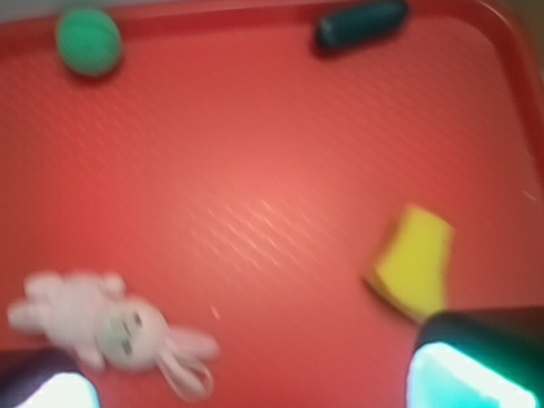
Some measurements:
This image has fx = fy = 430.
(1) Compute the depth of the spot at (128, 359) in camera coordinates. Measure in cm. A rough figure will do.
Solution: 22 cm
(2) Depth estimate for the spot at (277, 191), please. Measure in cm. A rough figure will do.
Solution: 27 cm
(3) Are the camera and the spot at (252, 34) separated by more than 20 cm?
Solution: yes
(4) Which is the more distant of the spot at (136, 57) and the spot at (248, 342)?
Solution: the spot at (136, 57)
